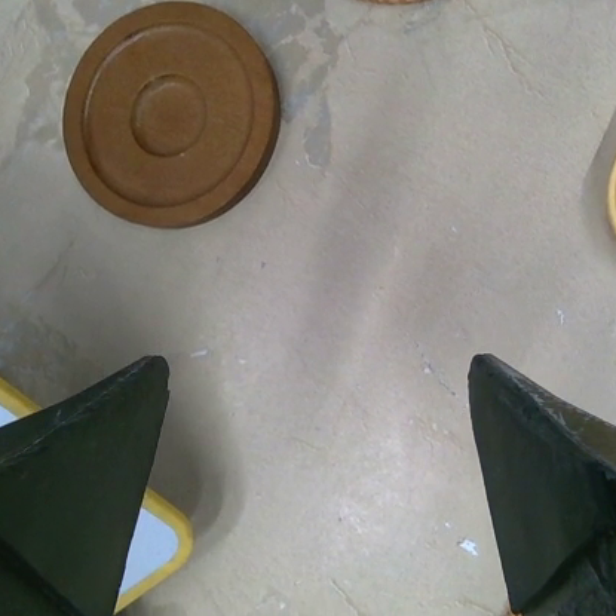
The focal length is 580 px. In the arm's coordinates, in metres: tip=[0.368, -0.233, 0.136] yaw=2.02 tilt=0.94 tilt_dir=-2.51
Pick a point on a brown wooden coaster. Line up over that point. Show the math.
Brown wooden coaster: at (171, 103)
Spot straight below the gripper: (387, 348)
Offset right in the picture ≈ -0.103 m
Offset up in the picture ≈ 0.117 m
Picture right, in the arm's axes = (cos(yaw), sin(yaw)) = (cos(2.02), sin(2.02)) = (-0.434, 0.901)
Picture up, in the arm's axes = (-sin(yaw), cos(yaw)) = (-0.901, -0.434)
Move = offset right × picture right + offset up × picture up = -0.103 × (-0.434, 0.901) + 0.117 × (-0.901, -0.434) = (-0.061, -0.144) m
Goal = tip + move = (0.368, -0.233) + (-0.061, -0.144) = (0.307, -0.377) m
Length of the move = √((-0.061)² + (-0.144)²) = 0.156 m
Lined up already (within 0.02 m)? 0.156 ≥ 0.02, so no
